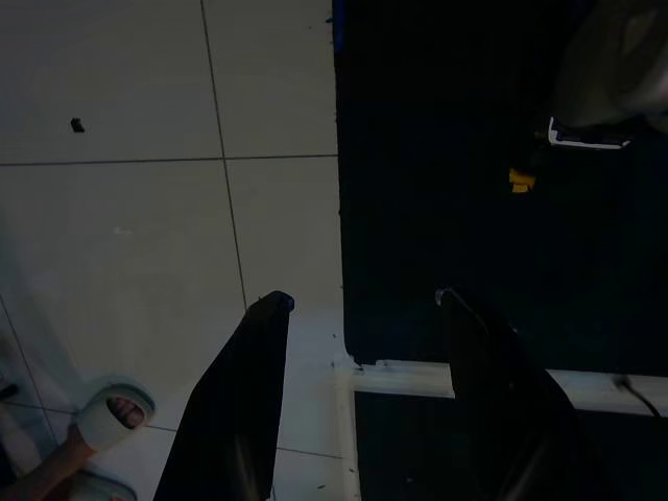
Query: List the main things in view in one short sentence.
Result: There are floor tiles, a dark flat surface, two gripper fingers, a foot in a light slipper, a small yellow-orange object and a pale rounded object.
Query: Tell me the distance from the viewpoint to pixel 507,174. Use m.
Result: 0.403 meters
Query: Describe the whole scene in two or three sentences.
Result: The view looks down in dim light, with a pale tiled floor on the left and a dark, flat surface on the right. Two dark gripper fingers reach in from the bottom edge, and a person's foot in a light slipper is at the lower left. A small yellow-orange object and a pale, rounded object are toward the upper right.
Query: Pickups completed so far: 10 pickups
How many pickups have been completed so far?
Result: So far, 10 pickups have been completed.
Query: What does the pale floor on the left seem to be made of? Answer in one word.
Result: Tile
